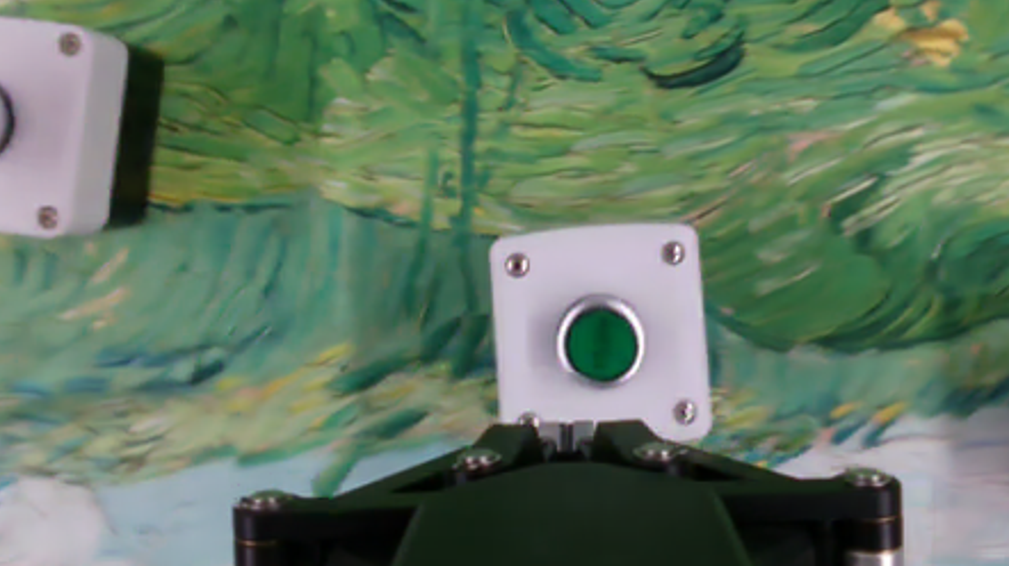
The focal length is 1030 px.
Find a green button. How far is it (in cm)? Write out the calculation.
Location: (603, 345)
Edges: (566, 333), (638, 356)
Apparent size = √((638 - 566)² + (356 - 333)²) = 76 px
True size ≈ 2.4 cm
Distance = focal length · true size / apparent size = 1030 · 2.4 / 76 = 32.5 cm
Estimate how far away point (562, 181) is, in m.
0.419
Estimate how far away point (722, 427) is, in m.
0.419
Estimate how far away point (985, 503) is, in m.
0.420
